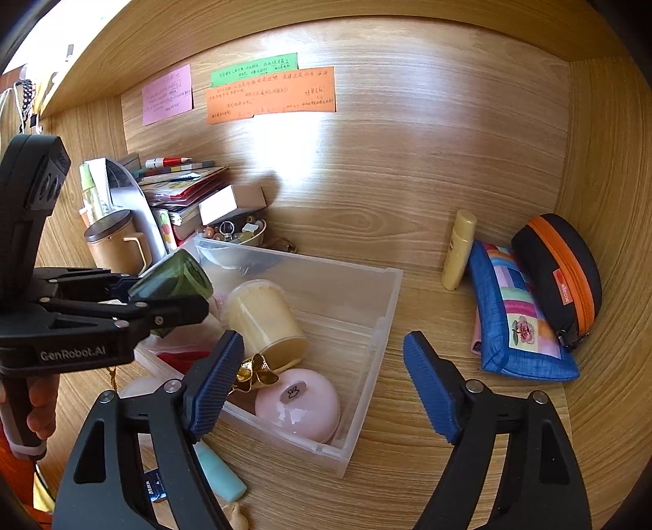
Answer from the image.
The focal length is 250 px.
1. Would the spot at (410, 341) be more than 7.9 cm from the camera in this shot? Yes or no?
Yes.
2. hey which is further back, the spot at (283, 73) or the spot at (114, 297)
The spot at (283, 73).
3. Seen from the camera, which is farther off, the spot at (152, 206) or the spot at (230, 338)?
The spot at (152, 206).
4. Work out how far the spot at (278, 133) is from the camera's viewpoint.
~31.1 cm.
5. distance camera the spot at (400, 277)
~20.8 cm.
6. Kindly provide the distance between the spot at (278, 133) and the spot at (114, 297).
~28.9 cm.
